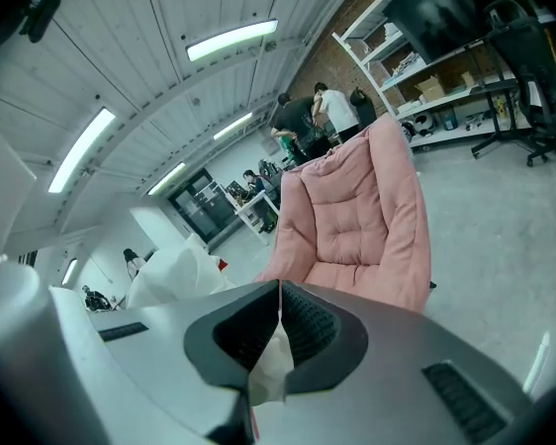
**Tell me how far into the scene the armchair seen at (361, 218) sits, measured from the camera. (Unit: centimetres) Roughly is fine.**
55 centimetres

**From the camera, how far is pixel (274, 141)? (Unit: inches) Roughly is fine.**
178 inches

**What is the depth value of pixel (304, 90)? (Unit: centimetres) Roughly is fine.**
280 centimetres

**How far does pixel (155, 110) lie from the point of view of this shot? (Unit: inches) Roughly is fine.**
56 inches

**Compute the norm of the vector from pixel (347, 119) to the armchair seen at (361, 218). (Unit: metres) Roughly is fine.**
1.95 metres

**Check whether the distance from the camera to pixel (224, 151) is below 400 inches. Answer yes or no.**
yes

